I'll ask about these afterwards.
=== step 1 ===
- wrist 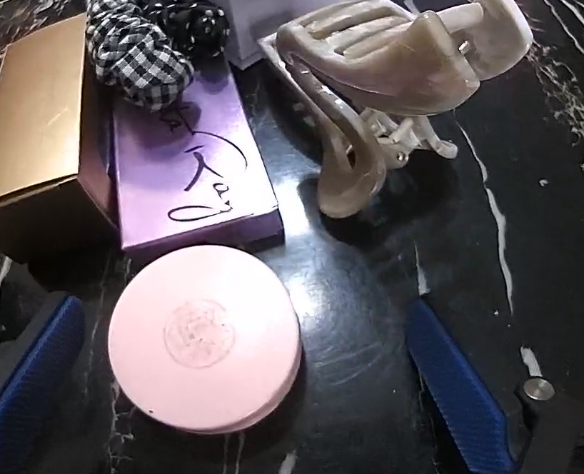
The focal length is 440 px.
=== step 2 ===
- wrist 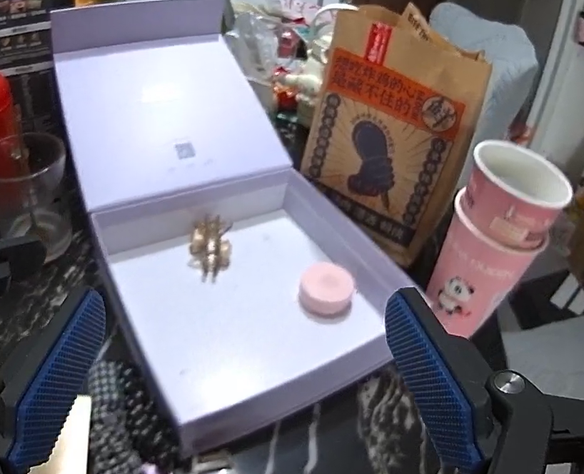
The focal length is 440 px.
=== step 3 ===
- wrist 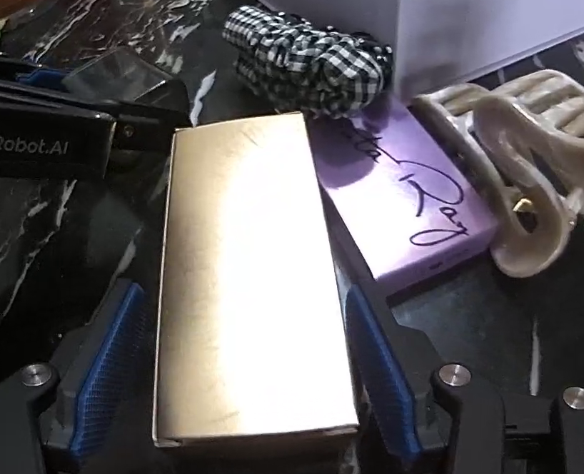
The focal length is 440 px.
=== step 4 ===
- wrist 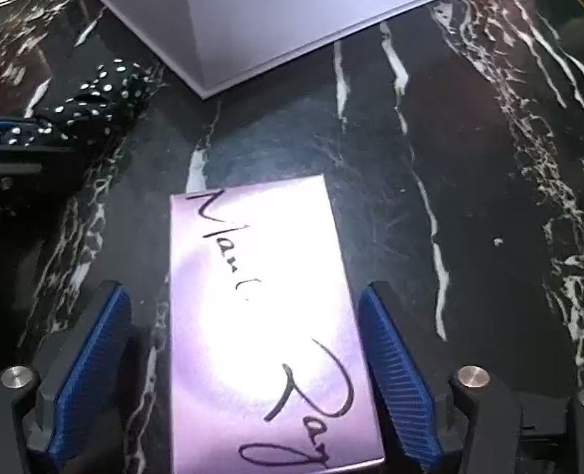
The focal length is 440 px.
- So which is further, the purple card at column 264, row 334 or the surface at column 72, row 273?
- the surface at column 72, row 273
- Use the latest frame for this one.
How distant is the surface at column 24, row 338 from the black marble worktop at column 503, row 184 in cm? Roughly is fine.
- roughly 18 cm
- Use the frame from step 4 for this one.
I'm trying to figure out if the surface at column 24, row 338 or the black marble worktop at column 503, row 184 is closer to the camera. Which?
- I'd say the surface at column 24, row 338.
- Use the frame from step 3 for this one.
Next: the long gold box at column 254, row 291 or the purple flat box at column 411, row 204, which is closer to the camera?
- Should be the long gold box.
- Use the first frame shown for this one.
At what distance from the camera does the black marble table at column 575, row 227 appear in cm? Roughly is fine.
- 13 cm.
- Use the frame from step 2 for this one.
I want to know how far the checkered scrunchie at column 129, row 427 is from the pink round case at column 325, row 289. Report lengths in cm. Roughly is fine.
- Just about 21 cm.
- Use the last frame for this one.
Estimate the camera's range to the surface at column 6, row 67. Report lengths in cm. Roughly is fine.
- Estimated at 21 cm.
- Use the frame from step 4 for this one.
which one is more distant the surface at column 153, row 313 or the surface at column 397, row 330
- The surface at column 153, row 313 lies farther out.
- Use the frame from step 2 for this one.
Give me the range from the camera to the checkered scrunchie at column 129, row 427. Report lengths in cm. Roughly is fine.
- Close to 26 cm.
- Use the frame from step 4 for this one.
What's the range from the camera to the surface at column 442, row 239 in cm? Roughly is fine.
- It's about 15 cm away.
